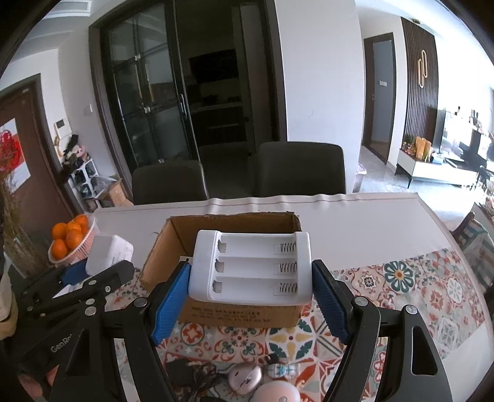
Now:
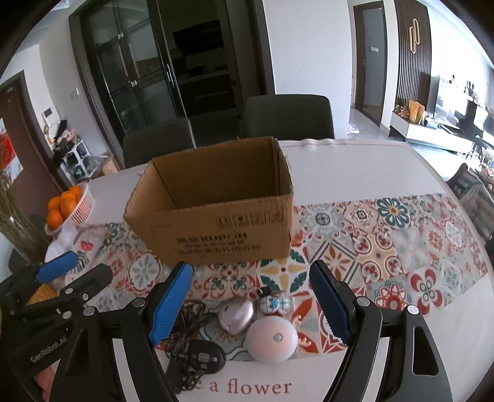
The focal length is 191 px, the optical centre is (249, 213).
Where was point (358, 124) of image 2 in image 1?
[365, 161]
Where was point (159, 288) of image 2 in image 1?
on the gripper
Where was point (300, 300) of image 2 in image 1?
[304, 366]
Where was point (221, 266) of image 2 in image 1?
[231, 331]
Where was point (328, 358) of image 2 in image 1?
out of view
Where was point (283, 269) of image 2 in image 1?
[291, 337]
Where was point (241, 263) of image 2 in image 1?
[251, 329]
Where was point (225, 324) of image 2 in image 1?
[234, 385]
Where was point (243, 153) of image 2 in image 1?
[260, 226]
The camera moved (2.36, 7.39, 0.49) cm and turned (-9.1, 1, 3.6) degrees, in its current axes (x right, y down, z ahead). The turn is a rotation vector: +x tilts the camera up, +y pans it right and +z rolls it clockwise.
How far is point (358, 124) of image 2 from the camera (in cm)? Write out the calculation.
In image 1: (365, 161)
Lens distortion: too large to triangulate
Depth by eye ≈ 229.2 cm
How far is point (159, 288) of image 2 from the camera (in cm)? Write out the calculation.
In image 1: it moves with the camera, so can't triangulate
Depth by eye ≈ 8.2 cm
